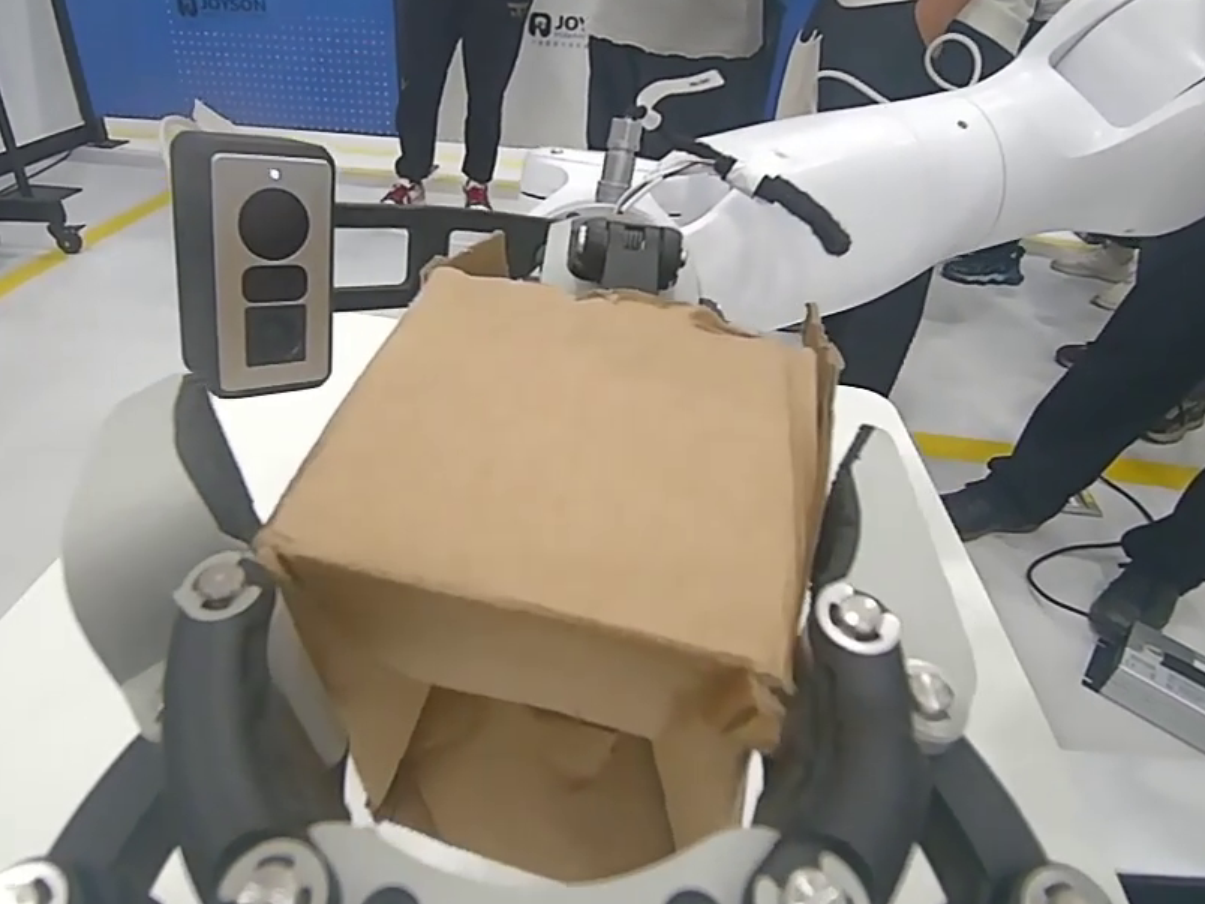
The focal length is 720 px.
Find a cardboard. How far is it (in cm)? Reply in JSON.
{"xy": [540, 547], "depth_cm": 9.3}
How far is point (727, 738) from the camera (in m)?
0.089
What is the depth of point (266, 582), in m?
0.086
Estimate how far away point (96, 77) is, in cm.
304.8
